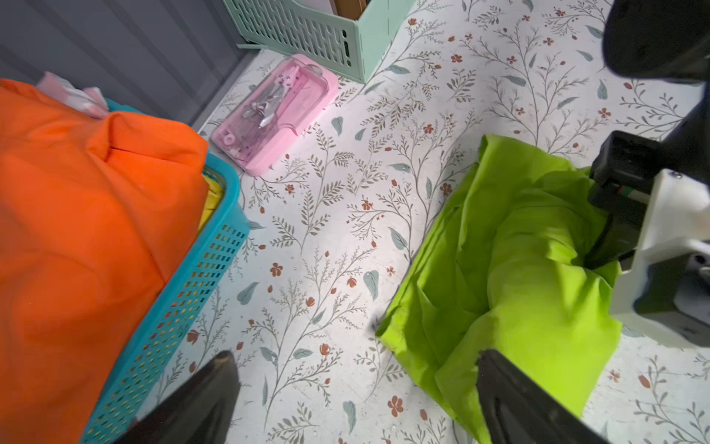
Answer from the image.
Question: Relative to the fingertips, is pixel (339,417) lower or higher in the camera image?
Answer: Lower.

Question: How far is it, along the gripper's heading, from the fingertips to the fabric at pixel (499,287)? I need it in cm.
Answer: 10.4 cm.

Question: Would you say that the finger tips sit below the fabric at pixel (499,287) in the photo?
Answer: Yes.

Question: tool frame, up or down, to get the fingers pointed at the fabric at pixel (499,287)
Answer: Down.

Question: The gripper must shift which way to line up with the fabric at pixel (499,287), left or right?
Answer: Right.

